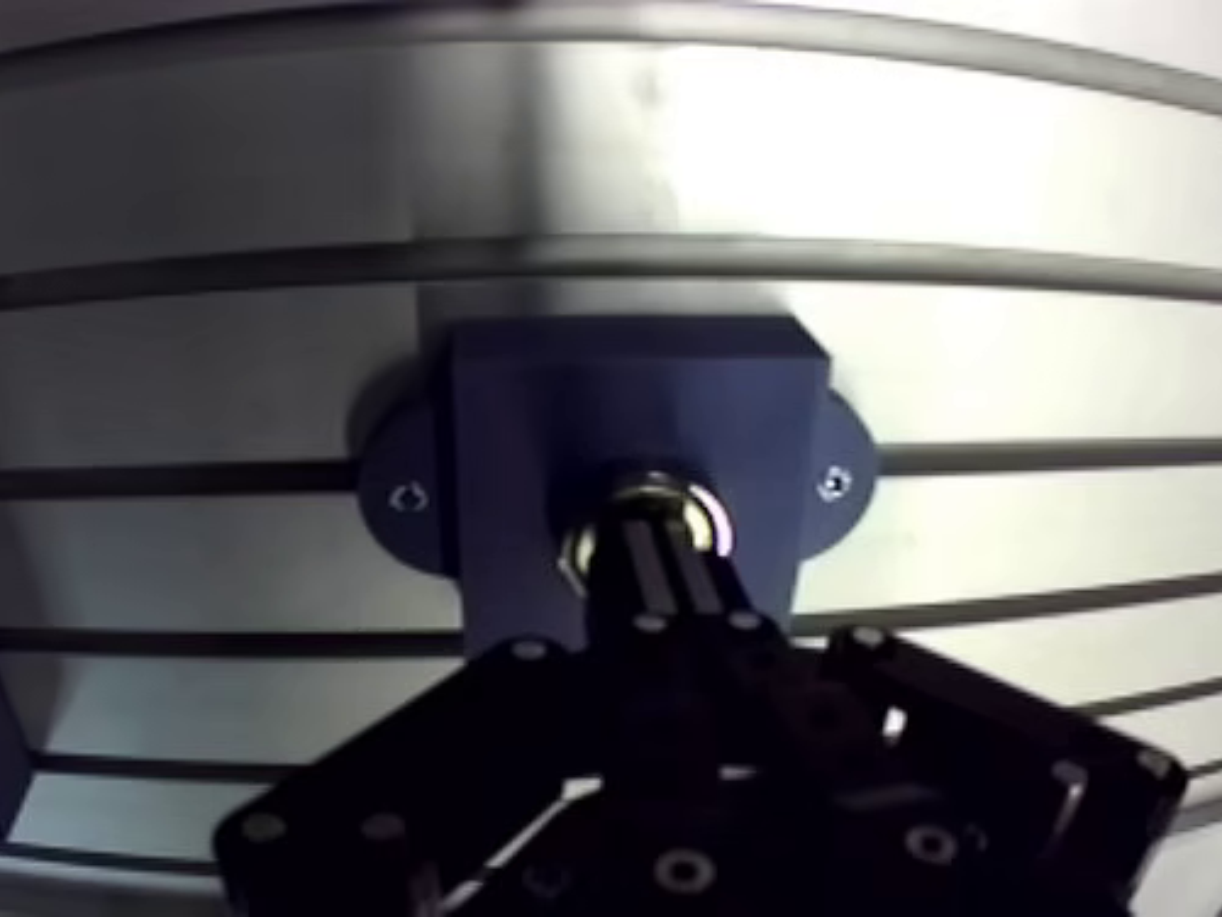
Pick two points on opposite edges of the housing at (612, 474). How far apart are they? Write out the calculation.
Actual size ~ 11.7 cm
Edges: (360, 499), (872, 450)
Apparent size = sqrt((872 - 360)**2 + (499 - 450)**2) = 514 px
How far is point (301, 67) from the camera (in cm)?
16.9
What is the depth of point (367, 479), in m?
0.20
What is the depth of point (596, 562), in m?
0.17
